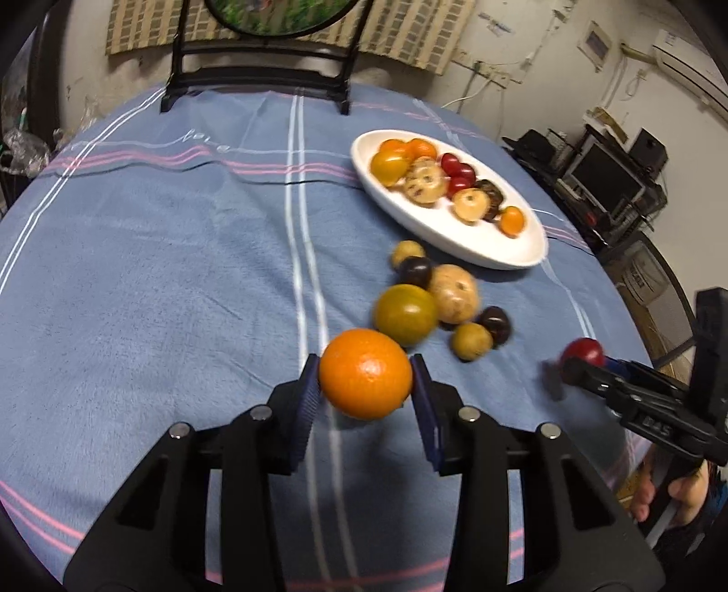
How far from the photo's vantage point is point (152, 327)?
0.13m

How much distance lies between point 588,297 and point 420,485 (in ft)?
1.14

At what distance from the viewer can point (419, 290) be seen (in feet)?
0.54

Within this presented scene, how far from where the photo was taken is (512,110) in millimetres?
1095

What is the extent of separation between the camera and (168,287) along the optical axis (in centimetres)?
15.1

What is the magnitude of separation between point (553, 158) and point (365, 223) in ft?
4.83

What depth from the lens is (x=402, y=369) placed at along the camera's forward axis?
4.11 inches

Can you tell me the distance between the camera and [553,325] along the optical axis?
0.783 ft

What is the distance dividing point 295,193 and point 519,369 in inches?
9.79

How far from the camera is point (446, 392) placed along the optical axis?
0.291 ft

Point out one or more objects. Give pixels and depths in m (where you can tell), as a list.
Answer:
- white oval plate (455, 237)
- monitor (605, 177)
- black stand (255, 77): 0.389 m

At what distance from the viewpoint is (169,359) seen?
0.12m

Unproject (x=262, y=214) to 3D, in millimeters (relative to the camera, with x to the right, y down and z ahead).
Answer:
(-78, -58, 202)

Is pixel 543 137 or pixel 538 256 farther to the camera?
pixel 543 137

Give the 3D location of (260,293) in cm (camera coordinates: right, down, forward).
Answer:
(-6.6, 0.2, 17.1)

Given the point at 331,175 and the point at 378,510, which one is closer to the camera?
the point at 378,510

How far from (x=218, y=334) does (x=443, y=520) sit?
0.550 ft

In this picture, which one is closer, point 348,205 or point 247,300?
point 247,300
